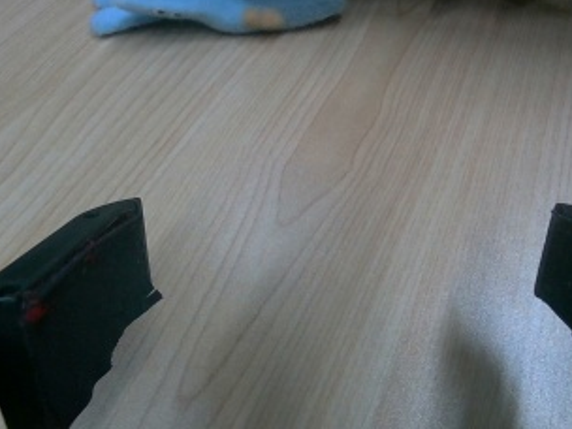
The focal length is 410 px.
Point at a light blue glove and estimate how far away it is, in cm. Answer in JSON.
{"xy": [140, 0], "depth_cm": 18.8}
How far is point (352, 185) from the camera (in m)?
0.142
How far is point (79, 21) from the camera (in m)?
0.216
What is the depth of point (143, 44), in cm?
19.9
